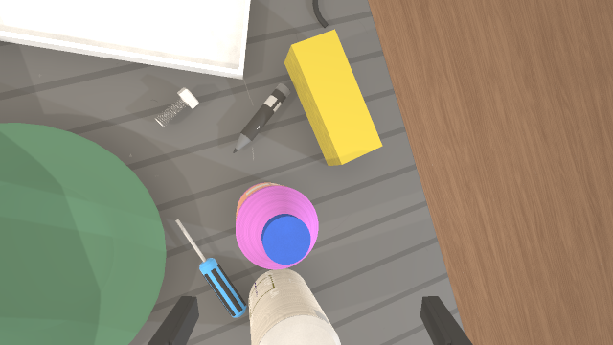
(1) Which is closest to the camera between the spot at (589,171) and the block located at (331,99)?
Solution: block located at (331,99)
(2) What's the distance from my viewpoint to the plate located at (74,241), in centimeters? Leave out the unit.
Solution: 29.0
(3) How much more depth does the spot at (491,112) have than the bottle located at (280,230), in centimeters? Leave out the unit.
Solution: 106.9
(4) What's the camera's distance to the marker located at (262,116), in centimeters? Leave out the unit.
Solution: 31.8
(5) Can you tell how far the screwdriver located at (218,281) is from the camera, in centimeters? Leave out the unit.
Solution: 30.5
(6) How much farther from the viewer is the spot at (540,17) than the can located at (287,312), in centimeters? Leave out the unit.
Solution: 108.5
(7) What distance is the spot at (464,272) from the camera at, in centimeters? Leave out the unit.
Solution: 122.3
